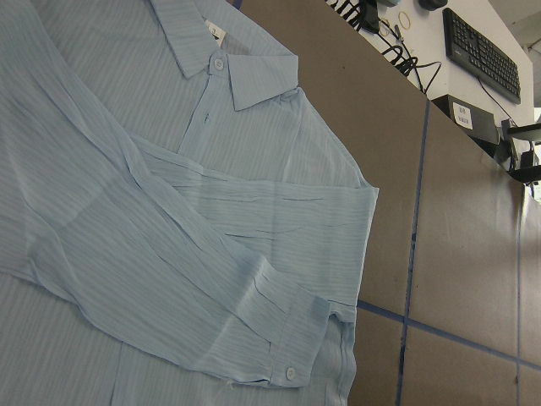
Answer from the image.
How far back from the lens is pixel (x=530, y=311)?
87 centimetres

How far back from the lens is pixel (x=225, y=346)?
39 centimetres

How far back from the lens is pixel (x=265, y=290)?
43 centimetres

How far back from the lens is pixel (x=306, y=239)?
48 centimetres

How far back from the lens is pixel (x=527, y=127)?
84 centimetres

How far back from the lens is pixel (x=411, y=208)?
64 centimetres

